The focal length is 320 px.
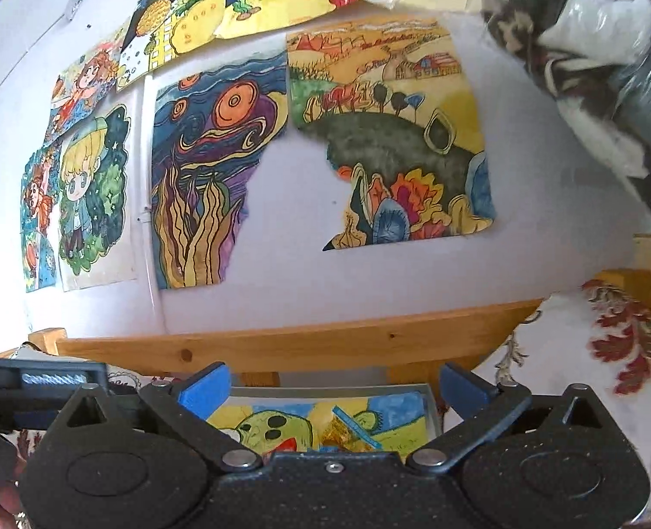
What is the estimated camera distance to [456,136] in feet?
1.314

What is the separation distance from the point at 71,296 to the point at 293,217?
21.41 inches

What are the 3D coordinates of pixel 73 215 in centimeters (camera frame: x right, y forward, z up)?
(-54.6, 54.0, 11.6)

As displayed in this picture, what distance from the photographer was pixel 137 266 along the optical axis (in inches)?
19.93

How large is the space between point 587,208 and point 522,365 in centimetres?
30.8

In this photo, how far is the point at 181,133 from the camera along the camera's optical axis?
478mm

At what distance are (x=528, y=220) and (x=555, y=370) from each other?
0.845ft

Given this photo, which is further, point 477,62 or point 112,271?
point 112,271

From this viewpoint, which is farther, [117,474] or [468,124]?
[468,124]

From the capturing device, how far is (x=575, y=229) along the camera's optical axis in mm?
372

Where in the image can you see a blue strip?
(356,427)

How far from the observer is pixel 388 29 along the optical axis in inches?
16.03

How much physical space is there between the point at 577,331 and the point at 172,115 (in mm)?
637

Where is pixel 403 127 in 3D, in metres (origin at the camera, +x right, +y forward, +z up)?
(0.107, 0.414, 0.192)

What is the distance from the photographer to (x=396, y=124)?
41.5 cm

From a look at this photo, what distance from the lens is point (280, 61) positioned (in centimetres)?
44.4

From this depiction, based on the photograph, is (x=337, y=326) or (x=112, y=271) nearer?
(x=337, y=326)

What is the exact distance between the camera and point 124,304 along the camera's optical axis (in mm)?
519
